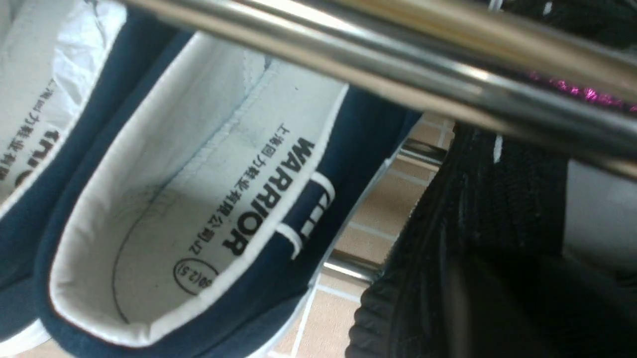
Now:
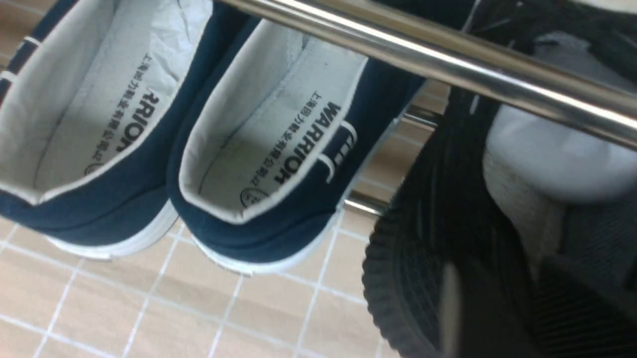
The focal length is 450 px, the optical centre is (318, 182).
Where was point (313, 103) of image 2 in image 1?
[279, 140]
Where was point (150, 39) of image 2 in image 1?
[54, 57]
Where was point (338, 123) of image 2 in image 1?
[309, 174]
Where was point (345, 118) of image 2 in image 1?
[318, 168]
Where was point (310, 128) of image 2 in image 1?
[274, 173]
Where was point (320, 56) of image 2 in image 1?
[288, 79]
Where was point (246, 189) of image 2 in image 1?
[182, 260]
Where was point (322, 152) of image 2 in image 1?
[283, 221]
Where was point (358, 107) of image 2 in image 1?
[335, 152]
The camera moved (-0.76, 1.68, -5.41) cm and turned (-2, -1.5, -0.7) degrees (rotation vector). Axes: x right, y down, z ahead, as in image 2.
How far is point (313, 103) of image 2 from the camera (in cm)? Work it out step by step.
Same point in image 1: (279, 140)
Lens distortion: small
Without the rotation = (279, 140) rotated by (2, 1.5, 0.7) degrees = (291, 124)
Parallax in x = 291 - 313 = -22 px
Pixels from centre = 291 - 318 = -27 px
Depth = (focal length * move right - pixels from centre * move ahead) / parallax = (450 * (-0.76) - (-27) * (-5.41)) / (-22) = (-342 - 146.07) / (-22) = -488.07 / (-22) = 22.2 cm
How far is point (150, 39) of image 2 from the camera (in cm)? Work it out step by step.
Same point in image 1: (54, 57)
Lens distortion: small
Without the rotation = (54, 57) rotated by (2, 1.5, 0.7) degrees = (69, 39)
Parallax in x = 69 - 150 = -81 px
Pixels from centre = 69 - 318 = -249 px
Depth = (focal length * move right - pixels from centre * move ahead) / parallax = (450 * (-0.76) - (-249) * (-5.41)) / (-81) = (-342 - 1347.09) / (-81) = -1689.09 / (-81) = 20.9 cm
